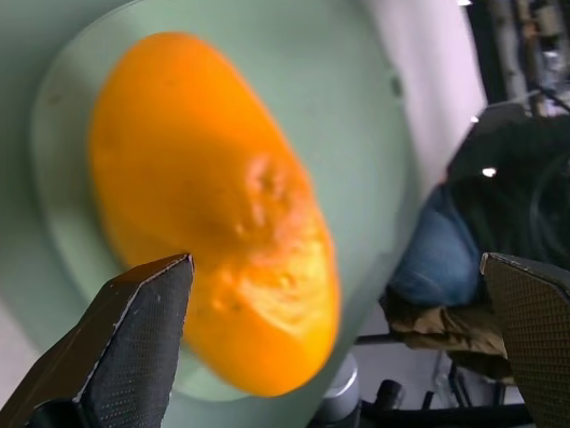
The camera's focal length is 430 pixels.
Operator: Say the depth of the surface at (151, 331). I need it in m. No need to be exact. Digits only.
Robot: 0.08
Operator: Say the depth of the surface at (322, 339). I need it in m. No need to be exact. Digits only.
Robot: 0.12
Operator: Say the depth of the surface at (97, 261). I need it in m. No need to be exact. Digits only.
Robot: 0.13
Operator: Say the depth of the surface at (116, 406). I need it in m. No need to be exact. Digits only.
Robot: 0.06
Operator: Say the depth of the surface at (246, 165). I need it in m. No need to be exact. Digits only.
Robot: 0.10
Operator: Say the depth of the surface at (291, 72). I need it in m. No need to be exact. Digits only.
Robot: 0.22
